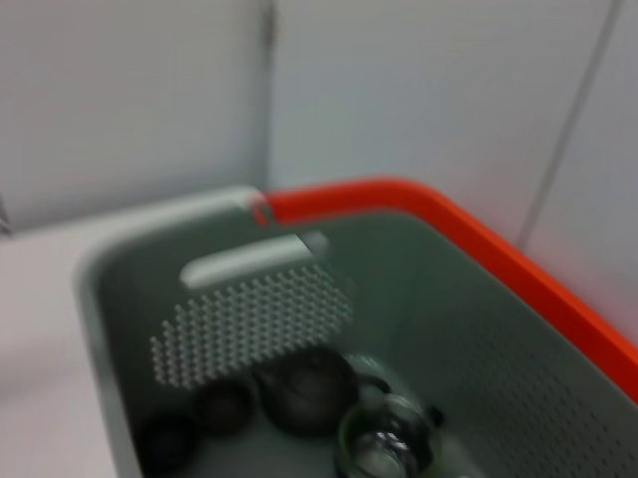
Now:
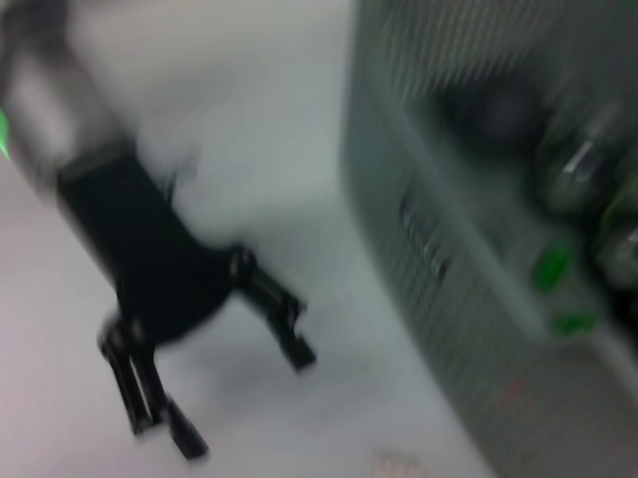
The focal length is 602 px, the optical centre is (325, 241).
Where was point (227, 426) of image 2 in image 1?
out of view
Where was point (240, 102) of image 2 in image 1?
[37, 385]
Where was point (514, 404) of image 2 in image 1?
out of view
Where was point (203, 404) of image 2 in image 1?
out of view
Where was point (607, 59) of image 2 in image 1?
[417, 328]
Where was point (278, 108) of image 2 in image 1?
[79, 390]
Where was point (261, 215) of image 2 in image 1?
out of view
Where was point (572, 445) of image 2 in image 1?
out of view
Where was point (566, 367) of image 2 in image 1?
out of view
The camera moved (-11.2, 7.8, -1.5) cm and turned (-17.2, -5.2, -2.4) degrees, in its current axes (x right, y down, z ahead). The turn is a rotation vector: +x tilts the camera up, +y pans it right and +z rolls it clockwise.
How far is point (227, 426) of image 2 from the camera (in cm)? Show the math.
Match in image 1: out of view, so can't triangulate
Estimated depth ≈ 40.7 cm
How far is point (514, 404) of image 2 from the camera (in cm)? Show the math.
Match in image 1: out of view, so can't triangulate
Estimated depth ≈ 33.1 cm
